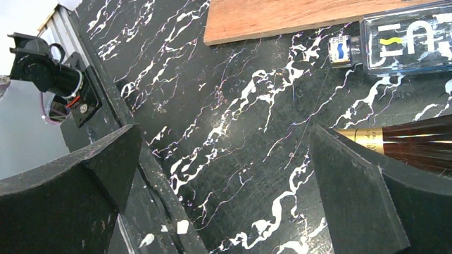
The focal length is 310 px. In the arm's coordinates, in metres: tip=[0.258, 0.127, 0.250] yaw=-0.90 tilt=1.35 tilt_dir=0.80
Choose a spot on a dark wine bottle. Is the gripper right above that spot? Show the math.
Dark wine bottle: pixel (451, 143)
Spot straight below the gripper: (328, 187)
Gap right in the picture ≈ 0.116 m
Gap up in the picture ≈ 0.019 m
Picture right, in the arm's axes = (cos(yaw), sin(yaw)) = (cos(-0.90), sin(-0.90)) = (0.622, -0.783)
Picture up, in the arm's axes = (-sin(yaw), cos(yaw)) = (0.783, 0.622)
Move = gap right · picture right + gap up · picture up = 0.116 · (0.622, -0.783) + 0.019 · (0.783, 0.622) = (0.087, -0.079) m
Target = tip + move = (0.258, 0.127) + (0.087, -0.079) = (0.345, 0.048) m
Distance to move = √(0.087² + (-0.079)²) = 0.118 m
Lined up (within 0.02 m)? 0.118 ≥ 0.02, so no
